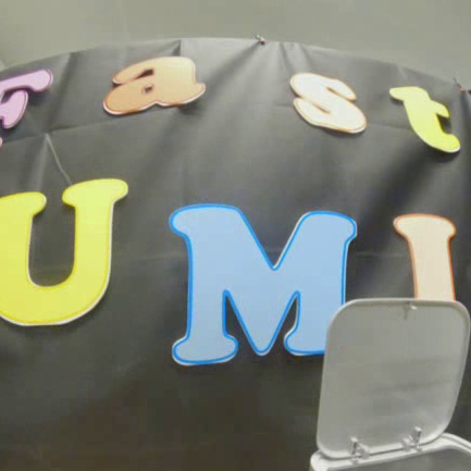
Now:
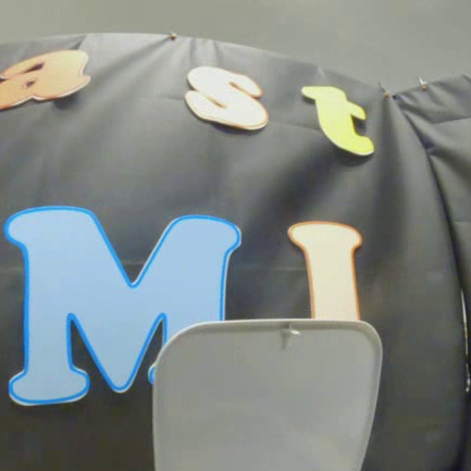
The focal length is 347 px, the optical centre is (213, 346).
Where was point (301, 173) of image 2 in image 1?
[401, 170]
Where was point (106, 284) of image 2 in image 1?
[253, 267]
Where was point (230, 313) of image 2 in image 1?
[350, 292]
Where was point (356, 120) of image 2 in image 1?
[441, 118]
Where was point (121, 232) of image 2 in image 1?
[261, 224]
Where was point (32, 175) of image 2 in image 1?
[176, 174]
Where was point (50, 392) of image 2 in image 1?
[206, 354]
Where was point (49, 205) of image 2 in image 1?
[202, 202]
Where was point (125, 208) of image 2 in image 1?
[261, 204]
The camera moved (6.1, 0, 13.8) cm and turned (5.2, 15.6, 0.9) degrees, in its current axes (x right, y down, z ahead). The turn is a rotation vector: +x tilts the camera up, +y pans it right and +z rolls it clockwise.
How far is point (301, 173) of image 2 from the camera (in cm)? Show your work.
Same point in image 1: (401, 170)
Lens distortion: too large to triangulate
Depth by eye ≈ 64.7 cm
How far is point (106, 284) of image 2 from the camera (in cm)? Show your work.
Same point in image 1: (253, 267)
Lens distortion: too large to triangulate
Depth by eye ≈ 51.0 cm
